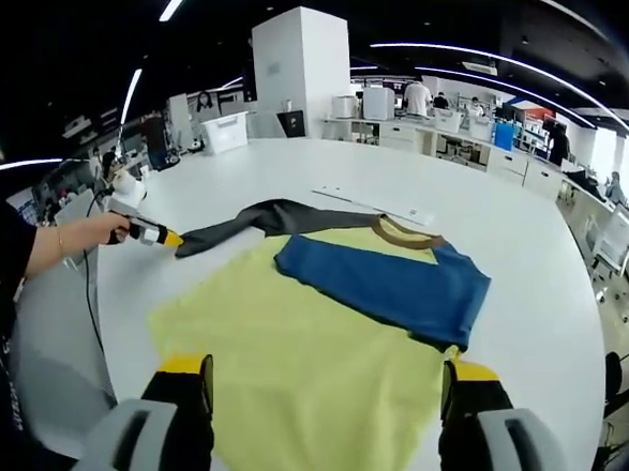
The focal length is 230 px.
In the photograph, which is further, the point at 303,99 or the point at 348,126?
the point at 348,126

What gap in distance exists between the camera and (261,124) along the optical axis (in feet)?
9.641

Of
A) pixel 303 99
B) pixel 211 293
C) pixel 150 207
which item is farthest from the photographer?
pixel 303 99

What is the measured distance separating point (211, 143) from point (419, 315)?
1336mm

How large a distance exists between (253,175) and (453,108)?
6408mm

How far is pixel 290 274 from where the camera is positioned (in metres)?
0.312

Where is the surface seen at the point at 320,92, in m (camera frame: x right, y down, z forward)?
(0.061, -1.850, 2.489)

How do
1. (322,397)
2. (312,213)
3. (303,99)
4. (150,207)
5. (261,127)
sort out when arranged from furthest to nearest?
(261,127)
(303,99)
(150,207)
(312,213)
(322,397)

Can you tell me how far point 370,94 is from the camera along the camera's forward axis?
1.990m

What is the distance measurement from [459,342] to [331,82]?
10.529 feet

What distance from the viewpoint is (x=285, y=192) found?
58.1cm

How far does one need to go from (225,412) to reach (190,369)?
13.5 cm

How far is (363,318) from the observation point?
24.3 cm

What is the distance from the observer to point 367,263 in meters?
0.315

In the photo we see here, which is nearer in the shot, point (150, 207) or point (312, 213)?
point (312, 213)

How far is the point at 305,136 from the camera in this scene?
263.0 centimetres

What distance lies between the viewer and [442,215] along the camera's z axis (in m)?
0.429

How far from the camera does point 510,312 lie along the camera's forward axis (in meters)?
0.211

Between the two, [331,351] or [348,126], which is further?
[348,126]

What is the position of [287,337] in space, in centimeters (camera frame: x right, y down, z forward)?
(-3.0, 11.2, 23.0)

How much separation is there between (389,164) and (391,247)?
502 millimetres

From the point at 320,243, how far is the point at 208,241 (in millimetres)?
217

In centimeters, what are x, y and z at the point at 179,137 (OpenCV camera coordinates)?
(-343.1, -256.2, 462.3)
